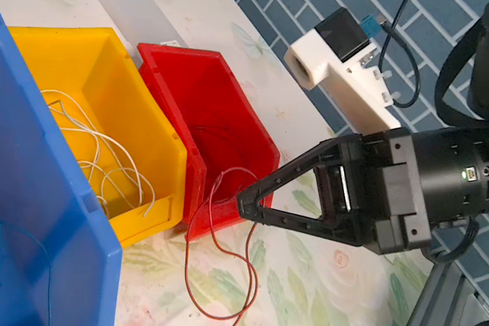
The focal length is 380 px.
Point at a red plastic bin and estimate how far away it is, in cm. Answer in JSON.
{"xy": [189, 78], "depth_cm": 45.2}
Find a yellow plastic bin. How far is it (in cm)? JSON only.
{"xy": [78, 61], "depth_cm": 36.5}
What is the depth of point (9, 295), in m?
0.265
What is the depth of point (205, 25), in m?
0.636
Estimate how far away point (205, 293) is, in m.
0.352
